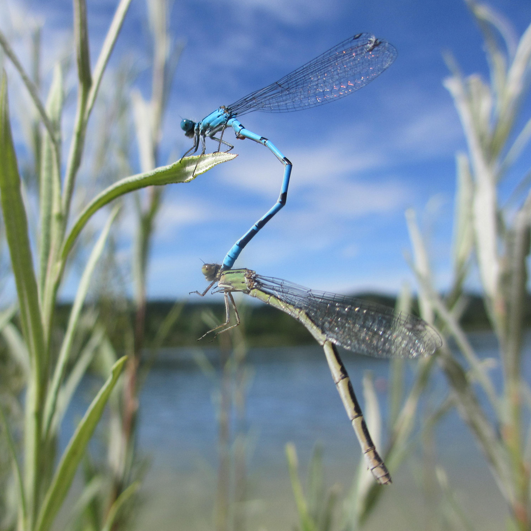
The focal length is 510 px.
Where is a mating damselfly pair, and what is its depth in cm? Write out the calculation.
Pixel: (290, 295)
Opposite edges: (286, 75), (382, 483)
Apparent size = sqrt((382 - 286)^2 + (483 - 75)^2) = 419 px
Real size ≈ 4.7 cm
Depth = focal length * real size / apparent size = 510 * 4.7 / 419 = 5.7 cm
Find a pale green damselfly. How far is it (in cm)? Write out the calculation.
Pixel: (334, 333)
Opposite edges: (207, 263), (429, 355)
Apparent size = sqrt((429 - 207)^2 + (355 - 263)^2) = 240 px
Real size ≈ 2.6 cm
Depth = focal length * real size / apparent size = 510 * 2.6 / 240 = 5.5 cm
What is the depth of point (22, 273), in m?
0.034
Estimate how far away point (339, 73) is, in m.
0.060
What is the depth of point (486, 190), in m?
0.061
